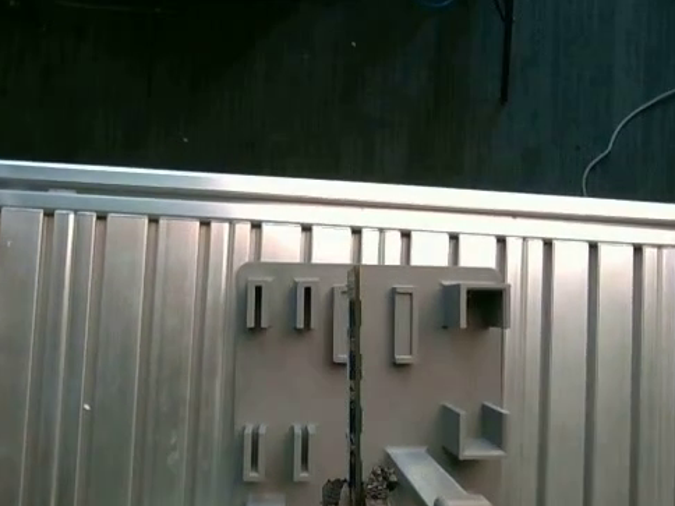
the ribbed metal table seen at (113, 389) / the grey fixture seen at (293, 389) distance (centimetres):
13.6
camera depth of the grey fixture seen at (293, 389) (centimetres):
41.7
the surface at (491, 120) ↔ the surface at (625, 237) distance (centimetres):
90.3
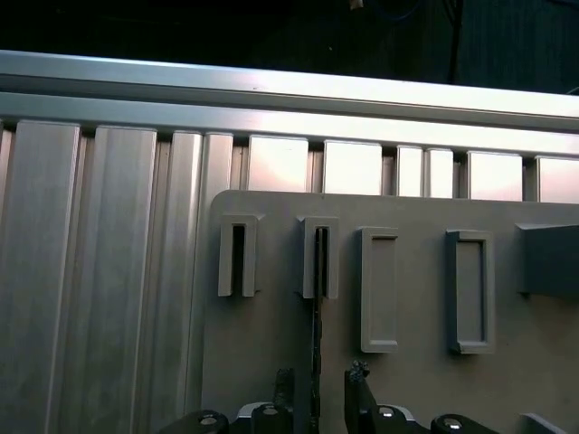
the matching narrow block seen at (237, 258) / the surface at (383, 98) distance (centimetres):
11.4
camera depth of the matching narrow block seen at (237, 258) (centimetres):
15.9
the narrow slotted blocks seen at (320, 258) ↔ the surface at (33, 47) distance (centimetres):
117.9
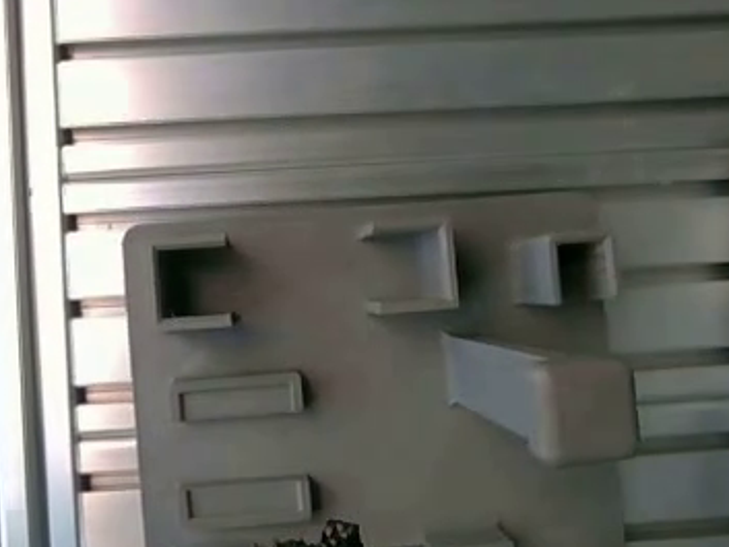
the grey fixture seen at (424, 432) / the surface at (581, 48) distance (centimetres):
19.5
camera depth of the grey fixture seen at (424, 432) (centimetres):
37.9
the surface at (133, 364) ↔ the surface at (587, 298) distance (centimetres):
20.3
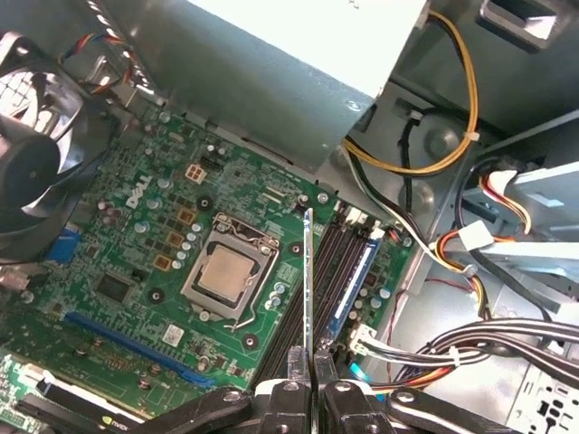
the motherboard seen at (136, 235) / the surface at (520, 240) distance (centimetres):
24.9
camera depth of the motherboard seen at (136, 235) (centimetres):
25.9
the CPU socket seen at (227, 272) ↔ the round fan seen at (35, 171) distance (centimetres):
13.3
